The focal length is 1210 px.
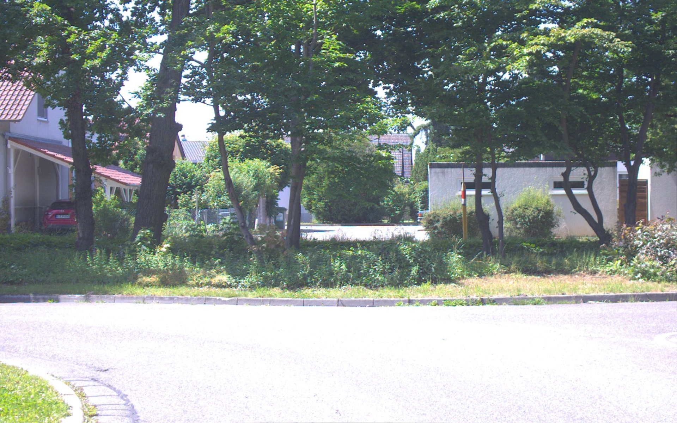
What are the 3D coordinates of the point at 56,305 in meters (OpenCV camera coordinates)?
(-4.09, 1.43, 17.67)

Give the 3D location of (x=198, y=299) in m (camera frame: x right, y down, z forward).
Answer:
(-2.05, 1.37, 18.05)

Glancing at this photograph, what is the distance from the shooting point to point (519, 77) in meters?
22.6

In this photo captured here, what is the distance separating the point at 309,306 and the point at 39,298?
455 cm

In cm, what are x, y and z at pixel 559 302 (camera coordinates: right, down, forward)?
(321, 136, 1739)

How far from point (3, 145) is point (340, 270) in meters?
27.2

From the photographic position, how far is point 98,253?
2408 cm

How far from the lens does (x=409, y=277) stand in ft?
61.3

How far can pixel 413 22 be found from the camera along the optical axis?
26590mm

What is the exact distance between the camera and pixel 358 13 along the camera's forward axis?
70.1 ft

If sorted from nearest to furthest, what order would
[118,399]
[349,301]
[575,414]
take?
1. [575,414]
2. [118,399]
3. [349,301]

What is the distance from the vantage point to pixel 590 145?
81.7 feet

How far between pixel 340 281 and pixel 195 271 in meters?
2.67

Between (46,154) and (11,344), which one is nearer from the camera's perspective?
(11,344)

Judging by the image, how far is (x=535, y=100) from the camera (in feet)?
75.0

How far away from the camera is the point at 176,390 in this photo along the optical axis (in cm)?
934

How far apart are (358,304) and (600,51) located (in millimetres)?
8422

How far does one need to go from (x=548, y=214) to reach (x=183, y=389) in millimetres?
27073

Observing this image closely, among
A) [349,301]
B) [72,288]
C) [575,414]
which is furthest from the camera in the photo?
[72,288]

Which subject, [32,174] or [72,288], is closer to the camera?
[72,288]

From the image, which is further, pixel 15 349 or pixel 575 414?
pixel 15 349

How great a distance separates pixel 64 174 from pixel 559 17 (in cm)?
2884

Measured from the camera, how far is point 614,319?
49.4ft
